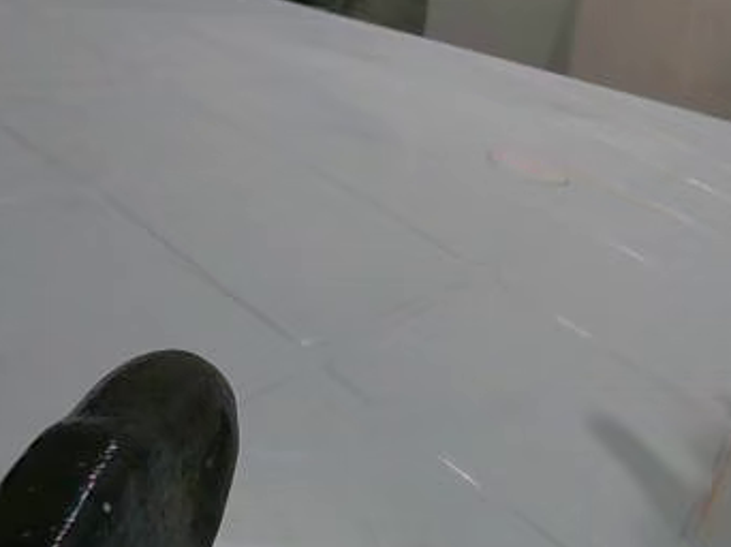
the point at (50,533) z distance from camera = 6 cm
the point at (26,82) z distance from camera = 40 cm
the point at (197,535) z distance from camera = 9 cm
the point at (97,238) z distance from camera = 27 cm
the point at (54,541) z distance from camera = 6 cm
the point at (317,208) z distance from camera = 35 cm
